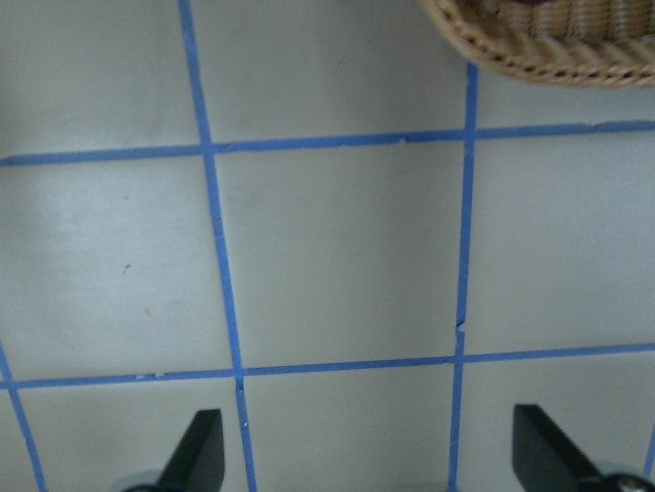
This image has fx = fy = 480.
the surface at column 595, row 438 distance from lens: 557 mm.
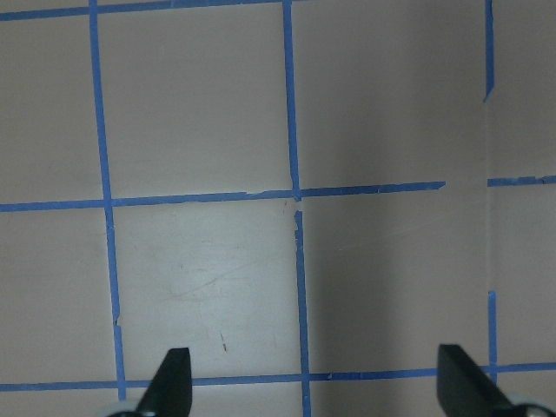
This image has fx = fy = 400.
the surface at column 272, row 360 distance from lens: 519 mm.
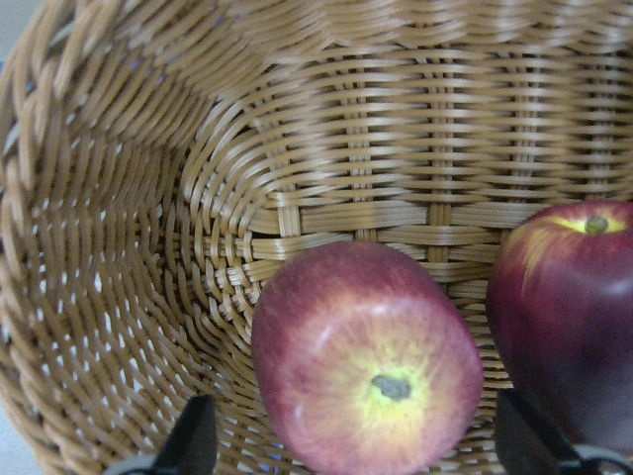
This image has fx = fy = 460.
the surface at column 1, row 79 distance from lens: 114 mm.
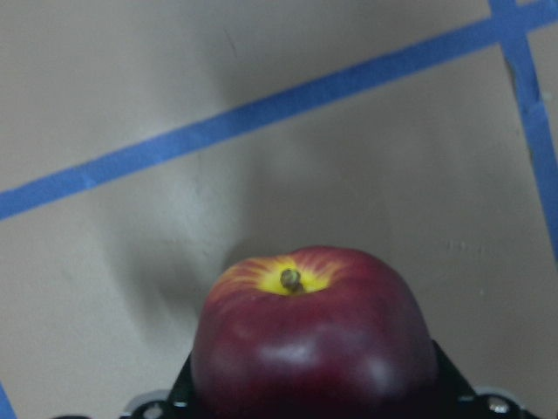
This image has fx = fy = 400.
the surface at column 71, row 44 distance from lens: 148 mm.
